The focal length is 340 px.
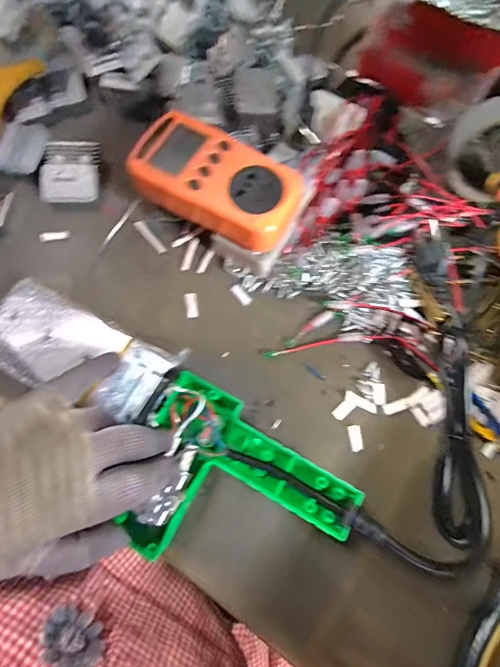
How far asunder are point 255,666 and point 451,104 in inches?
22.20

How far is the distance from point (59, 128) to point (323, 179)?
26.1 cm

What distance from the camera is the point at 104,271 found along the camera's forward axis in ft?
0.993

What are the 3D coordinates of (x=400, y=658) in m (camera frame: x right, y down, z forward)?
(0.101, 0.219, 0.231)

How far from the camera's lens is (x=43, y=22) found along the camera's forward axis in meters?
0.330

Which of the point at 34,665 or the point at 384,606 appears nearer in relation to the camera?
the point at 34,665

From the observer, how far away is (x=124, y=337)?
265 millimetres

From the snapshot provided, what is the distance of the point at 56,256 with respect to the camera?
303 mm

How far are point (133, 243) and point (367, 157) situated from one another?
22.1cm

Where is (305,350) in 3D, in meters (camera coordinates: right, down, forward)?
(0.047, 0.014, 0.290)

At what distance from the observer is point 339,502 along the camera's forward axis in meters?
0.229

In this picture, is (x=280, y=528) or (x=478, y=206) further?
(x=478, y=206)

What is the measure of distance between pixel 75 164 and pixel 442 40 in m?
0.346

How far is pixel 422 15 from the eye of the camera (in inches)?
11.64

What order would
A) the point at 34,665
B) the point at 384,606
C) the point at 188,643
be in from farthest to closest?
the point at 384,606 > the point at 188,643 > the point at 34,665

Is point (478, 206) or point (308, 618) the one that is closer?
point (308, 618)

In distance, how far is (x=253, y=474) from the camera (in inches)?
9.53

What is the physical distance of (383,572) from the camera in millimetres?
245

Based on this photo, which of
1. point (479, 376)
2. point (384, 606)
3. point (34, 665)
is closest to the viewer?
point (34, 665)

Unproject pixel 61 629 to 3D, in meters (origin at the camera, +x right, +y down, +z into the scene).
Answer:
(-0.099, 0.156, 0.181)

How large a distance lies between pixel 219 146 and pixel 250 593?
1.076ft

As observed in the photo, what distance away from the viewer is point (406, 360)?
287mm

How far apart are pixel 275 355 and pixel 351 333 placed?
6.9 cm
